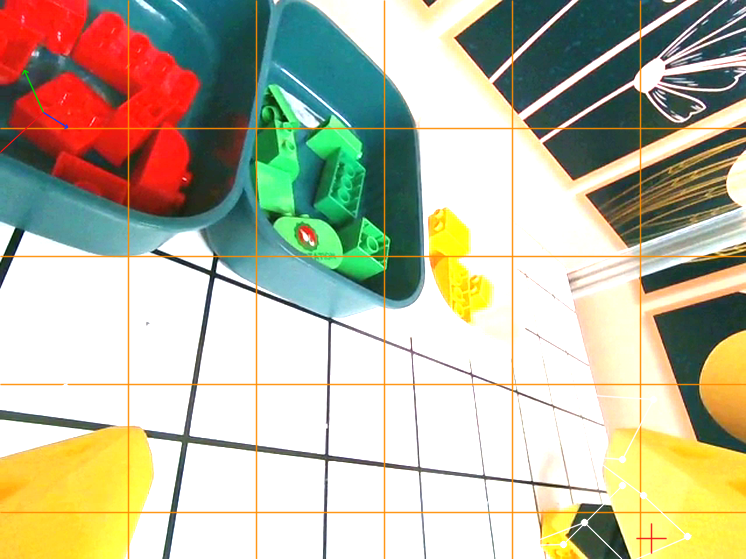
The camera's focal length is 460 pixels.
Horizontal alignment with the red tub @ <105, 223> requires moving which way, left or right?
Left
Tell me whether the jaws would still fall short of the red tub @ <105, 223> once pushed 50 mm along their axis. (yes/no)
Yes
